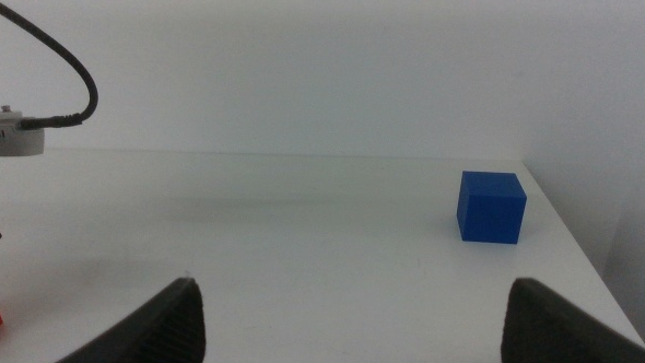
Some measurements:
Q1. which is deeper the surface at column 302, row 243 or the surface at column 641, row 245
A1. The surface at column 641, row 245, it's more distant.

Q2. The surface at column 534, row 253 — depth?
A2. The surface at column 534, row 253 sits about 0.463 m away.

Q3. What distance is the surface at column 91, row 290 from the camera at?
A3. Depth: 0.404 m.

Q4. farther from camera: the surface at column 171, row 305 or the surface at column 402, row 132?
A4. The surface at column 402, row 132 is the farther one.

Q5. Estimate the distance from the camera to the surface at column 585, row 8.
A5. Looks like 0.559 m.

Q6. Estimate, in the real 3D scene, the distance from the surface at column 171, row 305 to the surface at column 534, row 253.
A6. It comes to 0.432 m.

